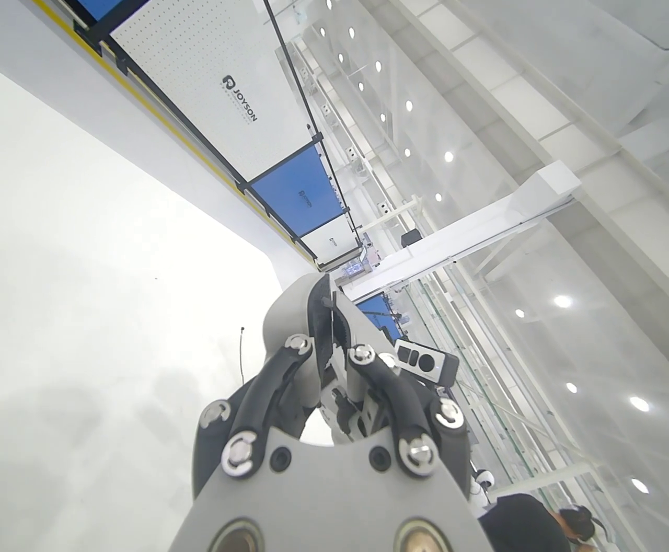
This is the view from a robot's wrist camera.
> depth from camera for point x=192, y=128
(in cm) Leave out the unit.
181
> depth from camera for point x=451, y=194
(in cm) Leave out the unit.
448
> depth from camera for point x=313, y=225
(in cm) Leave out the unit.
326
